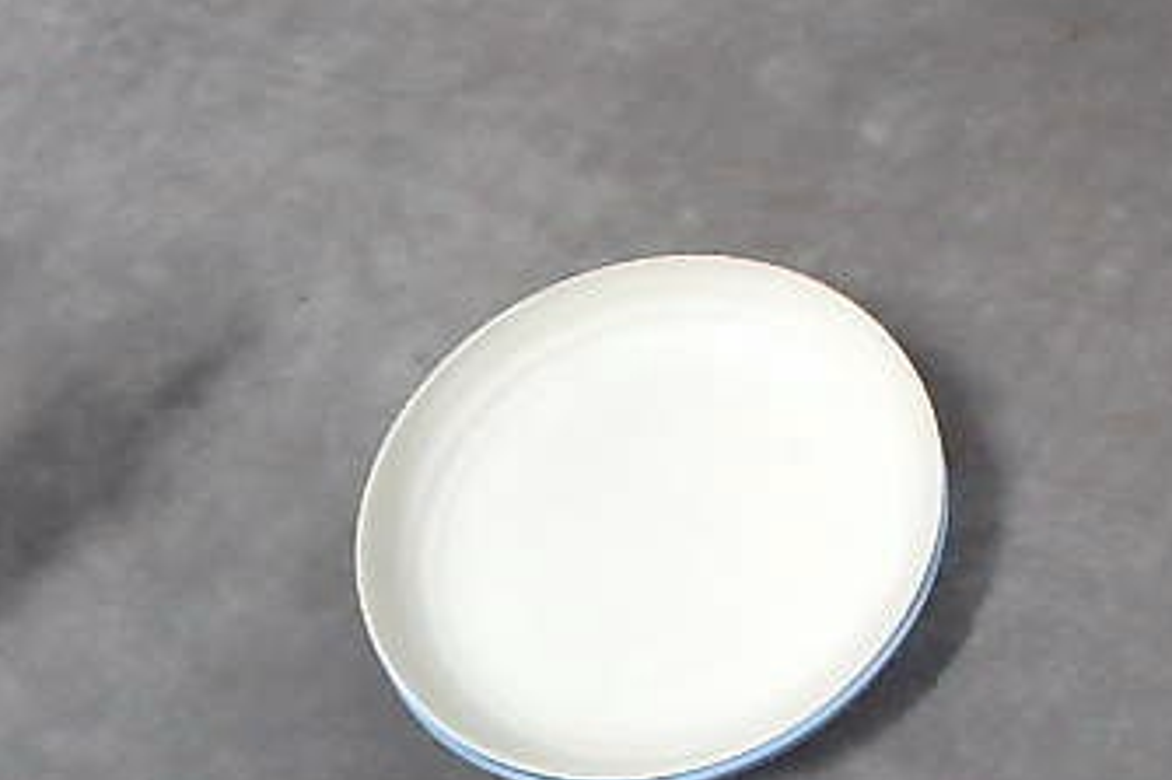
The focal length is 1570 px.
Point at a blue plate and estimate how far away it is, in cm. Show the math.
Location: (897, 631)
Endpoints: (361, 623), (939, 431)
Size in the image = √((939 − 361)² + (623 − 431)²) = 609 px
True size ≈ 20.2 cm
Depth = focal length × true size ÷ size in the image = 1570 × 20.2 ÷ 609 = 52.1 cm
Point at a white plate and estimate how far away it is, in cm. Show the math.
Location: (652, 515)
Endpoints: (359, 585), (945, 468)
Size in the image = √((945 − 359)² + (585 − 468)²) = 598 px
True size ≈ 20.2 cm
Depth = focal length × true size ÷ size in the image = 1570 × 20.2 ÷ 598 = 53.0 cm
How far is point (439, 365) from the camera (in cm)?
62.2
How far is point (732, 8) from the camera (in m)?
0.702
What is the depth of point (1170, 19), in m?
0.636
